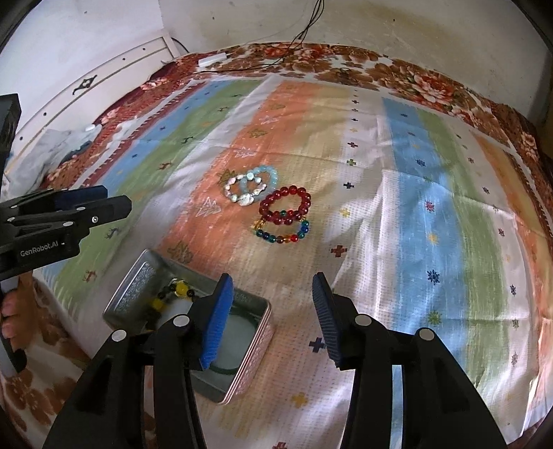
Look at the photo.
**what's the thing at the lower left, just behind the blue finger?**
An open grey plastic container

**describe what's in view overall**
A striped, floral-patterned cloth covers a wide flat surface, with several strings of colourful beads lying on it. An open grey container sits at the lower left with something yellow and dark inside. Black gripper parts with blue and black fingers reach in from the bottom and left edges.

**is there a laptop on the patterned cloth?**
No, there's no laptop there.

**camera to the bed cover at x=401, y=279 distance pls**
Roughly 22.6 centimetres

